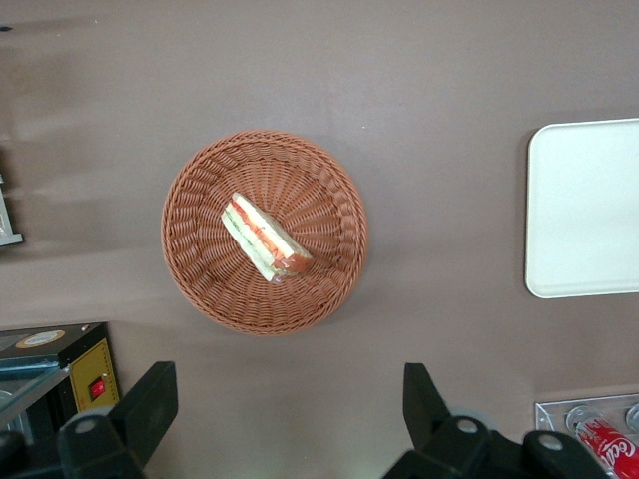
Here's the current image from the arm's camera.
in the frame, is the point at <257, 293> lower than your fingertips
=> no
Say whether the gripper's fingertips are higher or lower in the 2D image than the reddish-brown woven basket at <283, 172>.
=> lower
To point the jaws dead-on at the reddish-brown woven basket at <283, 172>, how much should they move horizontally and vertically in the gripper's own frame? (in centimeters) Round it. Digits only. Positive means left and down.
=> [+4, -9]
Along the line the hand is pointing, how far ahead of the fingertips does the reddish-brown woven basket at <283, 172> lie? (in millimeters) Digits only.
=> 428
